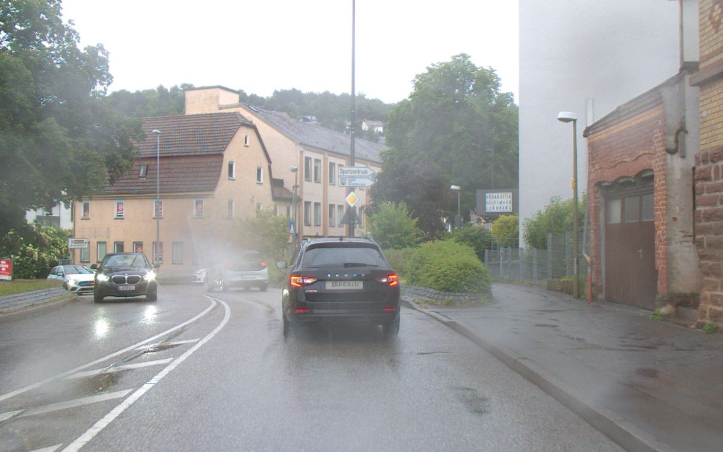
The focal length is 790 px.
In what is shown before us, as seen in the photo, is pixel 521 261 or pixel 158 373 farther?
pixel 521 261

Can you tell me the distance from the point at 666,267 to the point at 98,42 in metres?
26.5

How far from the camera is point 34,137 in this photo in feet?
93.0

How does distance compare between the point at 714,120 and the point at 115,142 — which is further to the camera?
the point at 115,142

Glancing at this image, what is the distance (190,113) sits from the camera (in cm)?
7270

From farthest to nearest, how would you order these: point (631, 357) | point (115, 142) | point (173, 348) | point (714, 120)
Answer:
1. point (115, 142)
2. point (714, 120)
3. point (173, 348)
4. point (631, 357)

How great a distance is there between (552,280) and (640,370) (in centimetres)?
1352

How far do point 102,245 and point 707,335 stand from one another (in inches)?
2229

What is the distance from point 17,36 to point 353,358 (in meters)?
26.6

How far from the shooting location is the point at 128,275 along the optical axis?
75.6ft

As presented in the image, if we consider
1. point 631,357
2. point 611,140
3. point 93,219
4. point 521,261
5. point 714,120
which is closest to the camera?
point 631,357

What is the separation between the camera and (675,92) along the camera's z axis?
13.3m

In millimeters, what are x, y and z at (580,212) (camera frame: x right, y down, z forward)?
(5786, -329, 21072)

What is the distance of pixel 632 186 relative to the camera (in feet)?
50.2

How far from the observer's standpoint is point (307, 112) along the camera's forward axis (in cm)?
2855

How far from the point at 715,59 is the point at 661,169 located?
7.75ft

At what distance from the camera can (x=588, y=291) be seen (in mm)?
17376

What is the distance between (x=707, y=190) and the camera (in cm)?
1186

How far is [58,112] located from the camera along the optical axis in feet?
102

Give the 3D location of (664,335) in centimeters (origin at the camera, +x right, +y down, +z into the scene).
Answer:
(418, 144, 1103)

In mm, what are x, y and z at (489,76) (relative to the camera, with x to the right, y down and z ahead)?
(10154, -11297, 63158)

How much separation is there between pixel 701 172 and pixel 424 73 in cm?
5518

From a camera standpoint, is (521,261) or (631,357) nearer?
(631,357)
